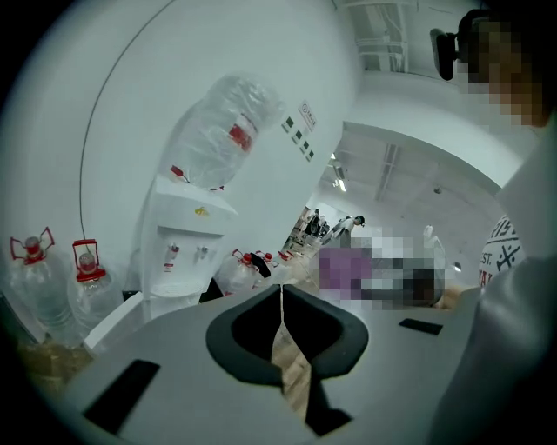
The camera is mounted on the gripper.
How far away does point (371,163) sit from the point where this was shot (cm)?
Point (371,163) sits about 287.9 cm away.

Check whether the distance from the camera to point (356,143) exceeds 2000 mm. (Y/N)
Y

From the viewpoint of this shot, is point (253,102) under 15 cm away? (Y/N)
N

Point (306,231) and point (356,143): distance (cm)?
Looks like 347.3 cm.

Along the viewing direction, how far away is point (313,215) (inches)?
The camera is 206.0 in from point (313,215).

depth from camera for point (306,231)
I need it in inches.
It's roughly 202.2 in from the lens.

